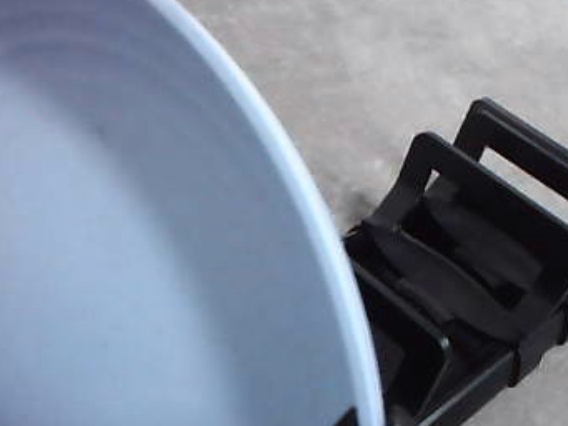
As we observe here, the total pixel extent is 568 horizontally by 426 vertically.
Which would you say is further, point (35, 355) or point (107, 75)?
point (35, 355)

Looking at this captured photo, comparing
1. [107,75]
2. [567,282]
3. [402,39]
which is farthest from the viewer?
[402,39]

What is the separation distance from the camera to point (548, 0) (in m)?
0.844

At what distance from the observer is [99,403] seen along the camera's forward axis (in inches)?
6.82

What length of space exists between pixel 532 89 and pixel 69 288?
557 millimetres

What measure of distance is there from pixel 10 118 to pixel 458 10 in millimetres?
651

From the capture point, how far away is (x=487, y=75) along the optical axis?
0.652m

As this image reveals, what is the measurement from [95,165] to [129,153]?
0.010m

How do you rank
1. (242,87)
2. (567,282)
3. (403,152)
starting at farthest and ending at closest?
(403,152) → (567,282) → (242,87)

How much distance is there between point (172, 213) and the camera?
0.523 ft

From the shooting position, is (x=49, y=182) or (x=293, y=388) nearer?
(x=293, y=388)

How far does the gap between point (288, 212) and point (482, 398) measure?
24.0 cm

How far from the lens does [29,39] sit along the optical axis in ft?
0.551

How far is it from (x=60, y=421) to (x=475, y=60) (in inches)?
22.48

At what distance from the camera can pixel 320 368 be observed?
138 millimetres

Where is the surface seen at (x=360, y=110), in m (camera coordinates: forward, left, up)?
(0.556, -0.056, 0.074)

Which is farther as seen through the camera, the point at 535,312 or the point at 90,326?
the point at 535,312

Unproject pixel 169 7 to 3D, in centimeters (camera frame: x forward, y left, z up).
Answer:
(13.5, 1.9, 3.4)

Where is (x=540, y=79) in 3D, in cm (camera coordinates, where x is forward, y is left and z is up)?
(67.0, -22.9, 12.1)

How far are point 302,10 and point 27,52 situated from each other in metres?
0.525

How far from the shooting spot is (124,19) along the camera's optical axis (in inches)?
5.95

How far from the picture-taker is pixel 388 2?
0.732 meters

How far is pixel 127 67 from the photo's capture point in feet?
0.512
